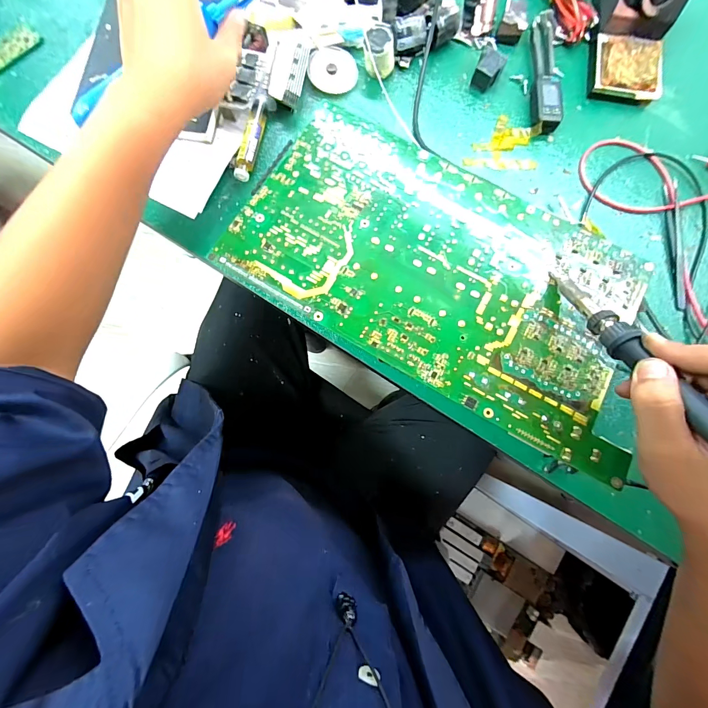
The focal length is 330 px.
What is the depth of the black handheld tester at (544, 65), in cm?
36.0
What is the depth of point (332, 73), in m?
0.356
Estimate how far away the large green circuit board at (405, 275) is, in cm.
28.4
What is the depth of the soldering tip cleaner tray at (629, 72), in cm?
36.2
